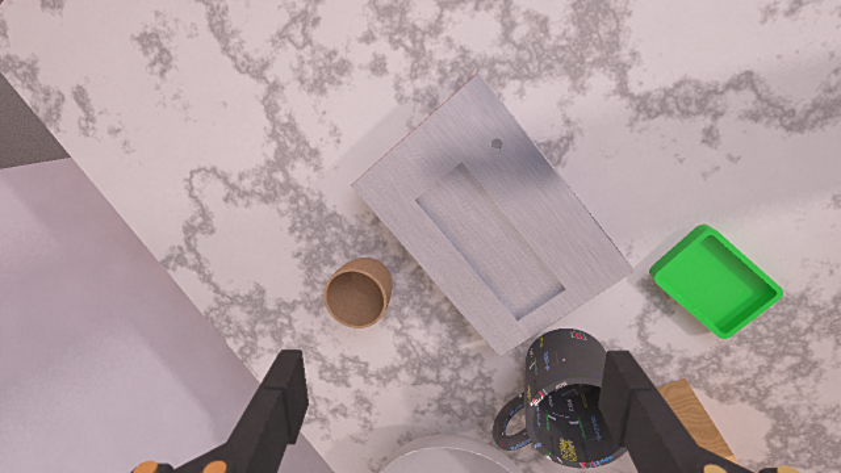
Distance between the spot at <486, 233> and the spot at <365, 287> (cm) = 11
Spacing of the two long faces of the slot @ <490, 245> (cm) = 4
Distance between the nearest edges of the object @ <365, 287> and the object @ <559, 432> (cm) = 11
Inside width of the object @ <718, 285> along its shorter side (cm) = 4
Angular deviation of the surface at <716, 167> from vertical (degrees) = 90
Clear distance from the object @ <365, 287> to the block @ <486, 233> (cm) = 3
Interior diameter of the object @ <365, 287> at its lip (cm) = 4
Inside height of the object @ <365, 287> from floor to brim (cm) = 4
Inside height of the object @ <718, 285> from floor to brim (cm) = 1
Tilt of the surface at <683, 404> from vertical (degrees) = 0
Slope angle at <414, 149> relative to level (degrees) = 0
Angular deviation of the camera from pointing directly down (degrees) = 20
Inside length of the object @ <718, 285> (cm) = 6
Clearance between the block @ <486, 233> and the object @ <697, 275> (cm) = 2
